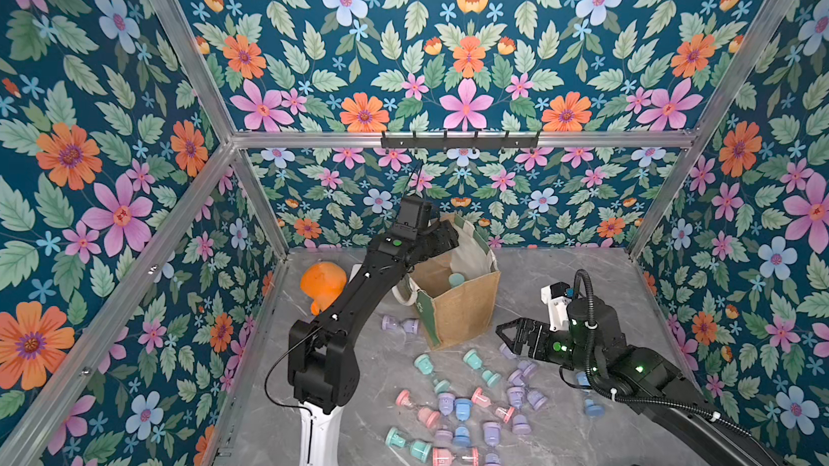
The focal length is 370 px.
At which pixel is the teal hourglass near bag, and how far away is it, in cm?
(441, 386), 89.1 cm
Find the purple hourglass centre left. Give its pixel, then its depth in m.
(445, 400), 0.870 m
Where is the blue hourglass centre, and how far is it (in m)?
(462, 406), 0.877 m
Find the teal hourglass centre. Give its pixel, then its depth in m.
(471, 357), 0.952 m
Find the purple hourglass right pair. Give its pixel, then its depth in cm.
(537, 400), 87.2 cm
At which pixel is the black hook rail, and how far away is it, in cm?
(476, 143), 93.4 cm
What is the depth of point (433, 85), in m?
0.861
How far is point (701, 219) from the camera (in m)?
0.960
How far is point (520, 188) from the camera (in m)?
1.094
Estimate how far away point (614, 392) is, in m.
0.523
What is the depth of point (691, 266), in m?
1.005
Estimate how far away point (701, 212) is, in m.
0.965
